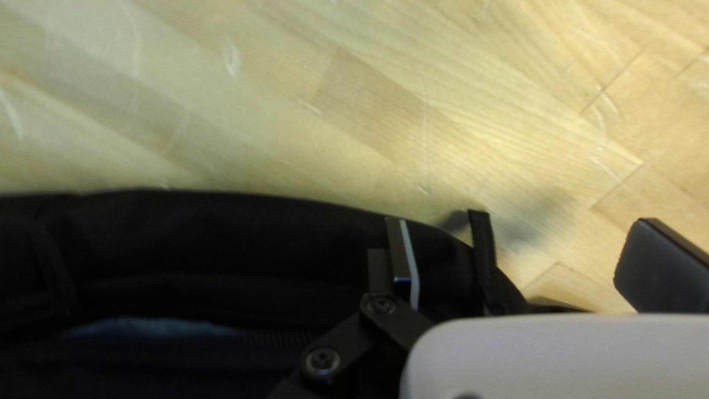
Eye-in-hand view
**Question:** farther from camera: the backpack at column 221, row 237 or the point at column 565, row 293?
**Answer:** The point at column 565, row 293 is further.

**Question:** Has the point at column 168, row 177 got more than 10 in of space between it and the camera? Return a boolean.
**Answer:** False

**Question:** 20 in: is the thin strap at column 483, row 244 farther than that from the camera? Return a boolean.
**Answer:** False

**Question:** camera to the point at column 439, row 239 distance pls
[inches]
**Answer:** 6.7 in from the camera.

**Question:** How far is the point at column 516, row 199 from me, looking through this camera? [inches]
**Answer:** That's 6.8 in.

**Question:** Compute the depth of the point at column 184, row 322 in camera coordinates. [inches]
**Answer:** It's 6.4 in away.

